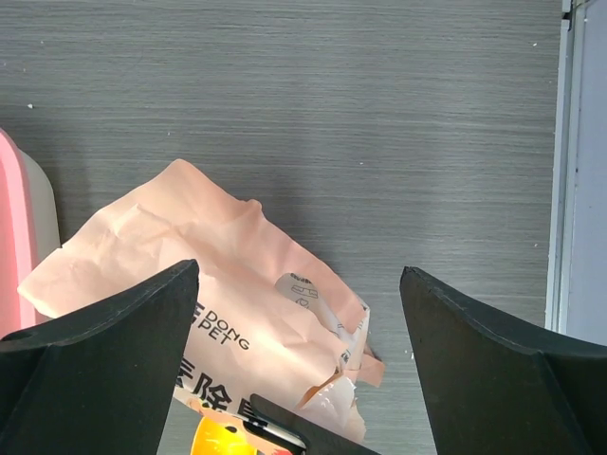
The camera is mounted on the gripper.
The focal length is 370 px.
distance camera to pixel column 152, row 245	209 millimetres.
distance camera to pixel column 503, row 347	74 millimetres.
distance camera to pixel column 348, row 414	232 millimetres.
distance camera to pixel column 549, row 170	382 millimetres.
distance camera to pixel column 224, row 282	214 millimetres.
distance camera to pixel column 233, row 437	349 millimetres.
